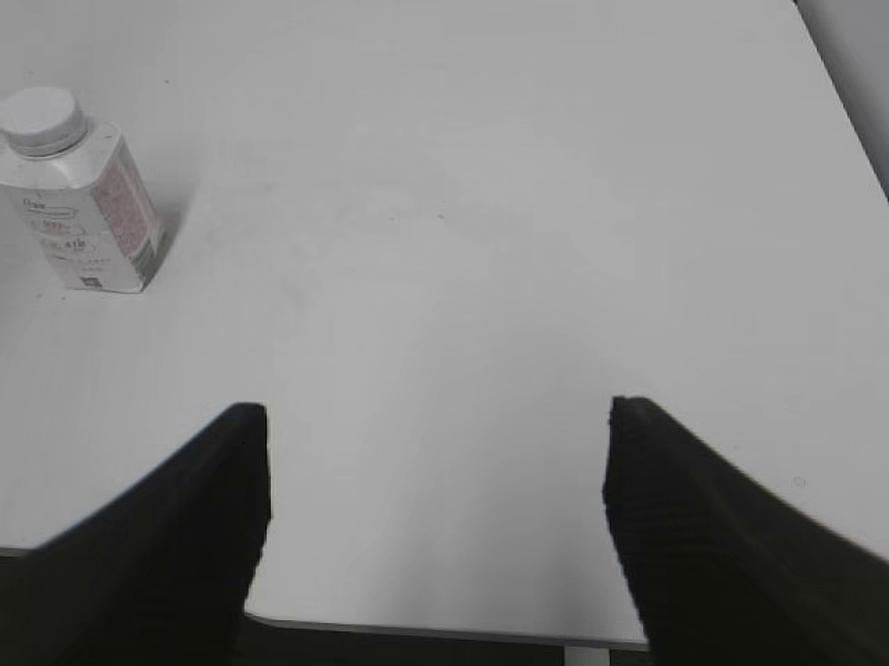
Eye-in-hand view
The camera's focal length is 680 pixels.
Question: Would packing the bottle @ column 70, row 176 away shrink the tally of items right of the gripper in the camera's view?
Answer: no

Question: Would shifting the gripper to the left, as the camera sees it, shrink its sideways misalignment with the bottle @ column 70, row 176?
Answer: yes

